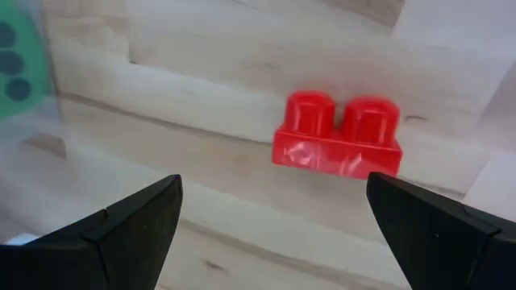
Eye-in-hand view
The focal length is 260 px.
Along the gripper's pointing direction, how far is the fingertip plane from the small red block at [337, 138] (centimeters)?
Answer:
3.6
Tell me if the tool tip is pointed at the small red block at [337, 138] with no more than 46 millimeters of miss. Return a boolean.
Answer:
true
